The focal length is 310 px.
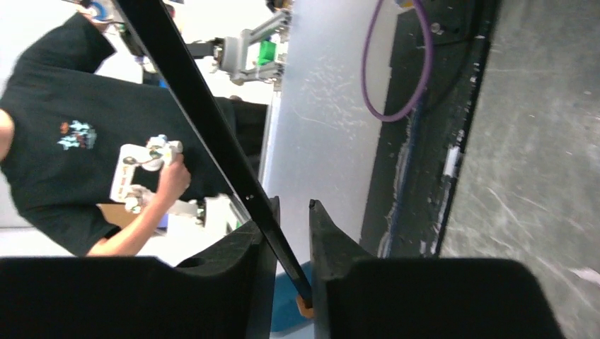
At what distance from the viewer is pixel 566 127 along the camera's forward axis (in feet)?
0.733

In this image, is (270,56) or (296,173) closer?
(296,173)

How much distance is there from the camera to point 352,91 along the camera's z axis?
46.6 centimetres

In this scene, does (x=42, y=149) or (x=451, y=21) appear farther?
(x=42, y=149)

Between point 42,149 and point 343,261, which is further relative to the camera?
point 42,149

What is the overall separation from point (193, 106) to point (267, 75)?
74.0 cm

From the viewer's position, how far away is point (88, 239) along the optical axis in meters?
0.828

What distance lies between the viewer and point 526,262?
0.240m

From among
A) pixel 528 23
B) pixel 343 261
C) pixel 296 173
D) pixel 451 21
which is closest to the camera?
pixel 343 261

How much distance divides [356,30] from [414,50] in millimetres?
143

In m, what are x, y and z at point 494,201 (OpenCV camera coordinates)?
(0.166, 0.029, 0.266)

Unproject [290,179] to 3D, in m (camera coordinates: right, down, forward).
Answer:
(-0.032, 0.025, 0.647)

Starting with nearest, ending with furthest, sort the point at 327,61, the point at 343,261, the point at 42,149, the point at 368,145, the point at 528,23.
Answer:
the point at 343,261 < the point at 528,23 < the point at 368,145 < the point at 327,61 < the point at 42,149

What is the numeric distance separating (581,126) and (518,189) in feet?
0.204

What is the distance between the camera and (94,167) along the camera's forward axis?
85.2cm

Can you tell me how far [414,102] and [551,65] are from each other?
114mm

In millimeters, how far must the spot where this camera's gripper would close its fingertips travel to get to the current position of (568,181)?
209

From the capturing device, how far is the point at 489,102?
0.908 ft

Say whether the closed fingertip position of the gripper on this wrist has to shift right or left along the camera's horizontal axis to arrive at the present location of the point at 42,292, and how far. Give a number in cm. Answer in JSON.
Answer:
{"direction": "left", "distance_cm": 2.1}

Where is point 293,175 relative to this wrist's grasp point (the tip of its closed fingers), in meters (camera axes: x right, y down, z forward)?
(-0.020, -0.003, 0.490)

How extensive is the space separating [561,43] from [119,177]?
97.0 cm

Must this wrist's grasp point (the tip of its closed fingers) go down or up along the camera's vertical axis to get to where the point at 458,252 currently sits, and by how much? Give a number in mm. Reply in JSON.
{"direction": "down", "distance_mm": 63}

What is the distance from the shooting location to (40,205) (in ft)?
2.649

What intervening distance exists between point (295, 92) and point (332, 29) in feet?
0.535

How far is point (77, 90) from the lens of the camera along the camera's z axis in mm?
833

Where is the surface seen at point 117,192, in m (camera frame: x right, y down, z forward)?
(-0.533, 0.069, 0.865)

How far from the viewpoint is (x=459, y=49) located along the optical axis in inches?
12.06
